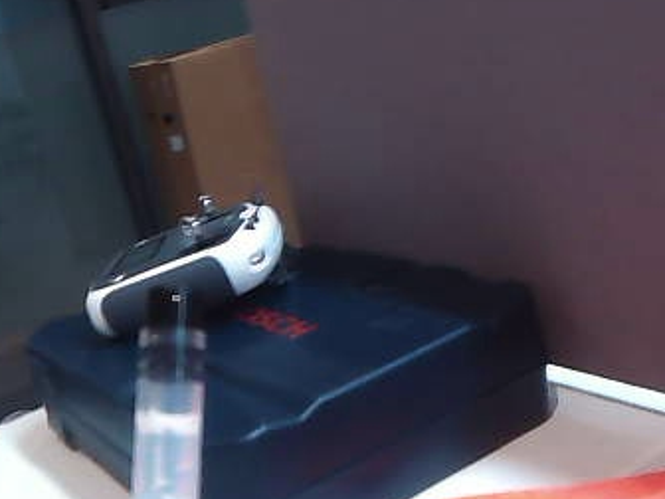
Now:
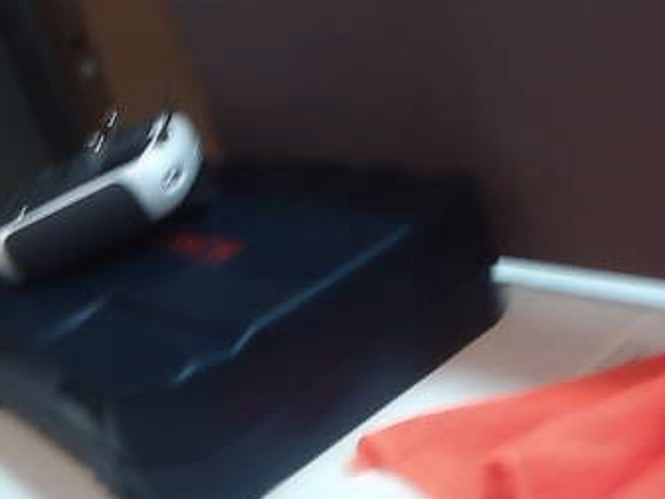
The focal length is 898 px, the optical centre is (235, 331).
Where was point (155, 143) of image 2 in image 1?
[244, 228]
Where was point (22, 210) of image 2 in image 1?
[121, 274]
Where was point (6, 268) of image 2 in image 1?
[102, 324]
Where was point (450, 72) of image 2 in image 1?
[520, 190]
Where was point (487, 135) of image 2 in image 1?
[550, 249]
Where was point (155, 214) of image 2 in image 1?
[239, 290]
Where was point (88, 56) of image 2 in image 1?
[178, 131]
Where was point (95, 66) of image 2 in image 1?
[184, 141]
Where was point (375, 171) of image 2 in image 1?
[443, 270]
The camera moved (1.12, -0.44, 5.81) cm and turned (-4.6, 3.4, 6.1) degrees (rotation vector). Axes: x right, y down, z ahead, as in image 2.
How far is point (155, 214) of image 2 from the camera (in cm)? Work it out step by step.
Same point in image 1: (239, 290)
Lens distortion: small
Corrected for the turn = (239, 290) rotated by (4.6, -3.4, -6.1) degrees = (177, 220)
Parallax in x = 177 - 155 = 22 px
Pixels from centre = 177 - 235 = -58 px
Depth = (focal length · move right - pixels from centre · move ahead) / parallax = (898 · 1.12 - (-58) · 5.81) / 22 = (1005.76 - (-336.98)) / 22 = 1342.74 / 22 = 61.0 cm
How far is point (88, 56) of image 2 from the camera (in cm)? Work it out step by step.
Same point in image 1: (178, 131)
Lens distortion: small
Corrected for the turn = (178, 131) rotated by (4.6, -3.4, -6.1) degrees = (97, 63)
Parallax in x = 97 - 88 = 9 px, too small to triangulate
Depth by eye ≈ 260.6 cm
